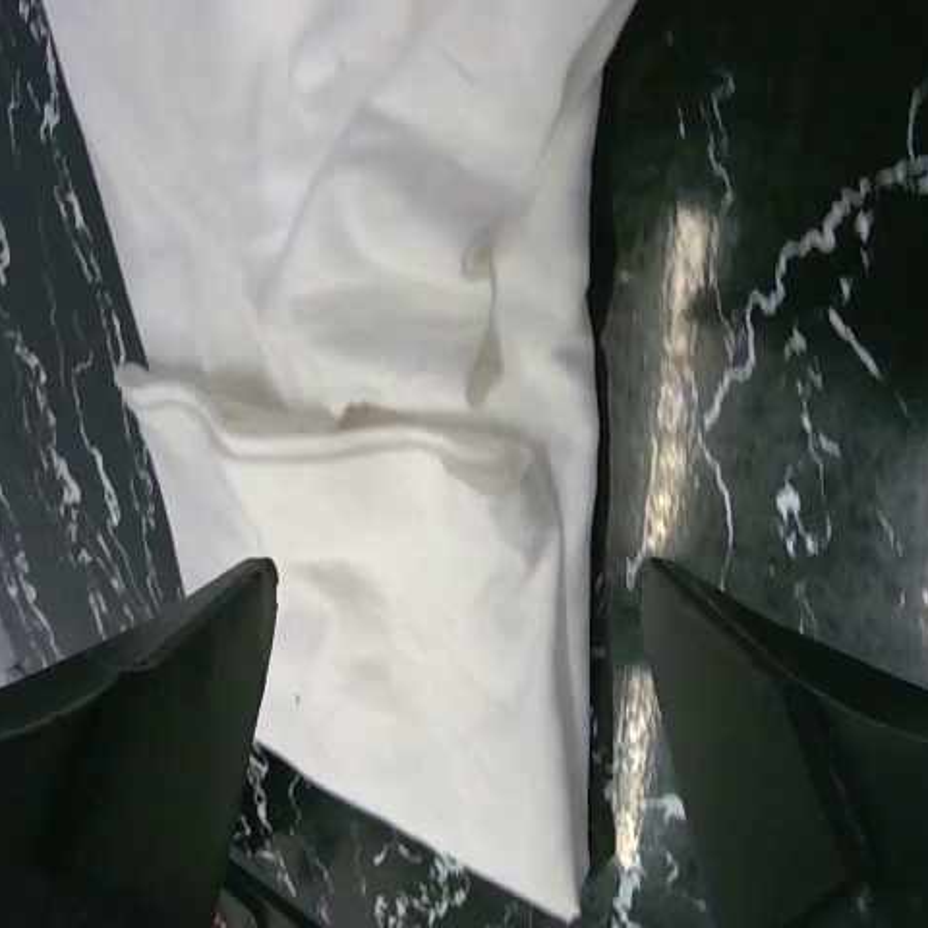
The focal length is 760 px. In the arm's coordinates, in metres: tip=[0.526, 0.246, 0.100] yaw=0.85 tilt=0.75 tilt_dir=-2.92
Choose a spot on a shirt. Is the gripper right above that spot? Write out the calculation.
Shirt: at (364, 290)
Going straight down, the gripper lands at: (644, 431)
Error right in the image ≈ -0.084 m
Error up in the image ≈ 0.033 m
Image right, in the arm's axes = (cos(yaw), sin(yaw)) = (cos(0.85), sin(0.85)) = (0.660, 0.751)
Image up, in the arm's axes = (-sin(yaw), cos(yaw)) = (-0.751, 0.660)
Move = error right × image right + error up × image up = -0.084 × (0.660, 0.751) + 0.033 × (-0.751, 0.660) = (-0.080, -0.041) m
New position = tip + move = (0.526, 0.246) + (-0.080, -0.041) = (0.446, 0.205) m
Distance to move = √((-0.080)² + (-0.041)²) = 0.090 m
Lined up (within 0.02 m)? 0.090 ≥ 0.02, so no
